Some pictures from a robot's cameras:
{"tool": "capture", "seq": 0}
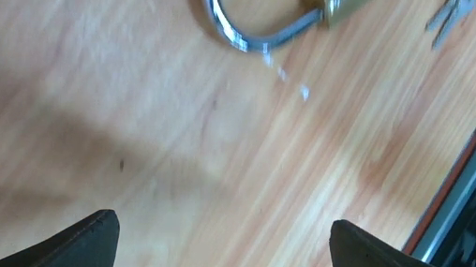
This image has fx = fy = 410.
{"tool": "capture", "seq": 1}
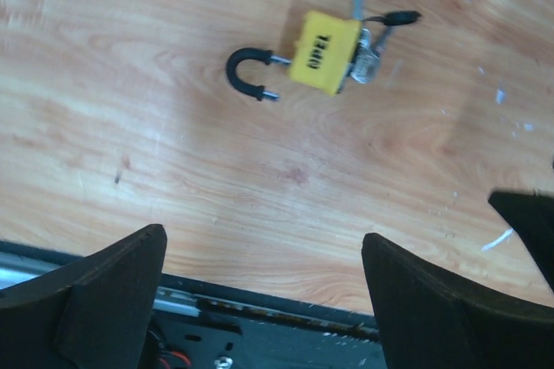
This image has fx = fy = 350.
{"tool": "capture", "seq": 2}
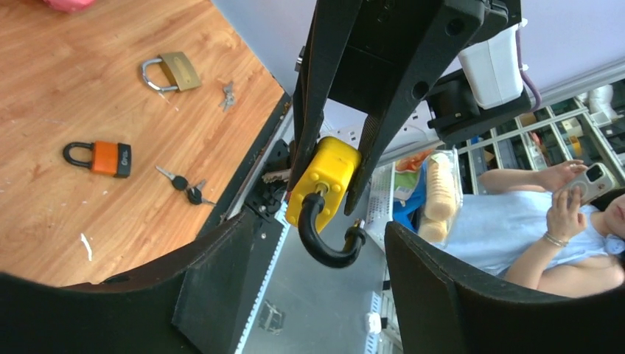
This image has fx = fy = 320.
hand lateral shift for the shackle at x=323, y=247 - 0.3 centimeters to the right
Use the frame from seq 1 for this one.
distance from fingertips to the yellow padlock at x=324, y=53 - 13.7 centimeters
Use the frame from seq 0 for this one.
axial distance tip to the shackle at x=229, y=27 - 7.1 centimeters
